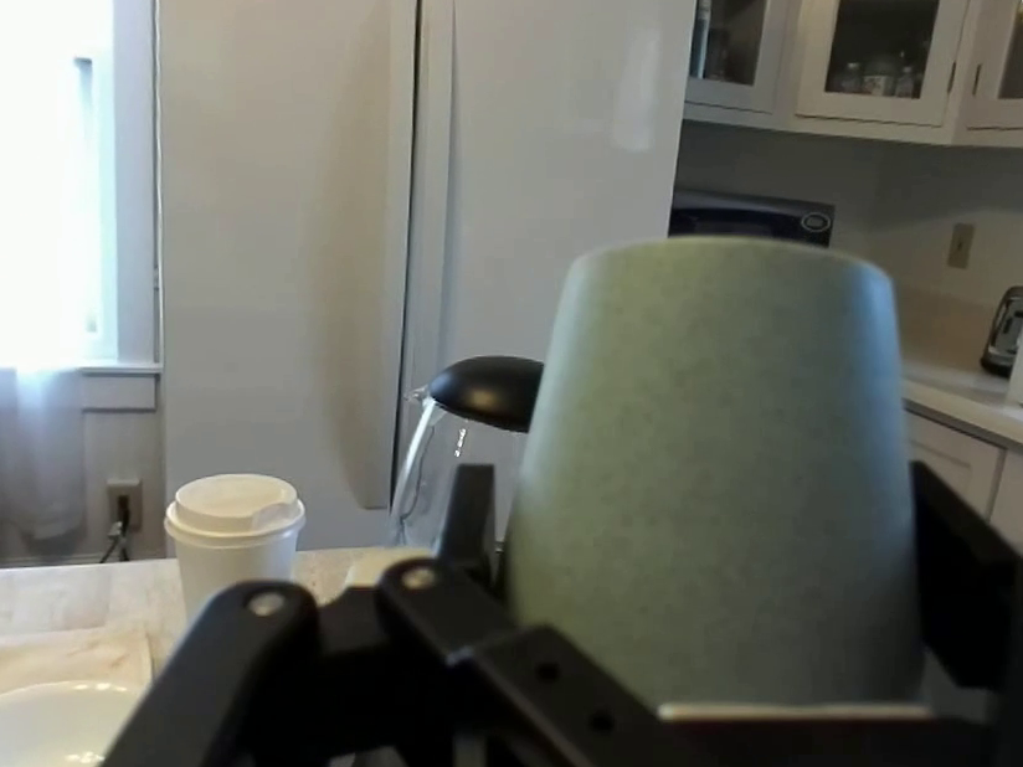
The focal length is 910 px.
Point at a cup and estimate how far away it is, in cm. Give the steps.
Location: (235, 513)
Edge pixels: (175, 554), (303, 522)
Apparent span = √((303 - 175)² + (554 - 522)²) = 132 px
True span ≈ 8.0 cm
Distance = focal length · true span / apparent span = 910 · 8.0 / 132 = 55.2 cm
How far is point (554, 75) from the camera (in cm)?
148.2
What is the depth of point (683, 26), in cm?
152.8
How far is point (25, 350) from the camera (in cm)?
199.4
